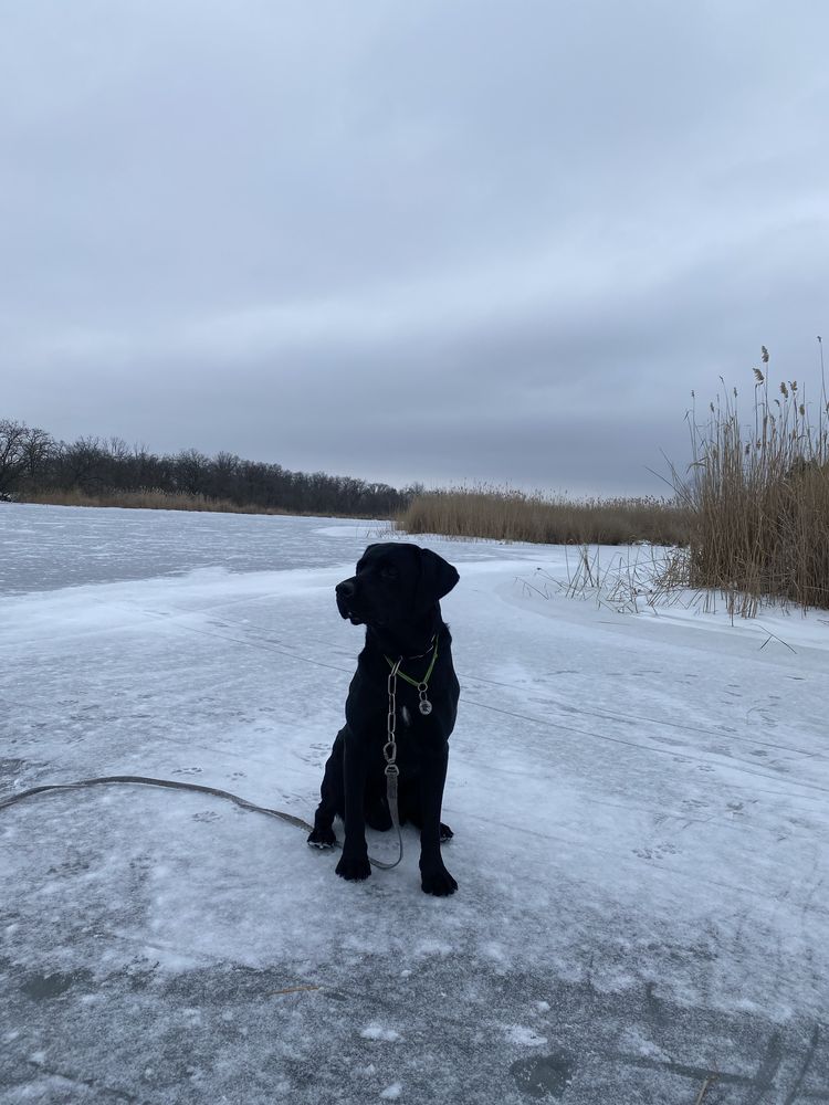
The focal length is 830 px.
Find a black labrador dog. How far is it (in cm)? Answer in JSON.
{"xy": [418, 714], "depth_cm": 181.1}
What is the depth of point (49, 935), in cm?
152.9
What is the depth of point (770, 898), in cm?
174.1
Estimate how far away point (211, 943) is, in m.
1.525
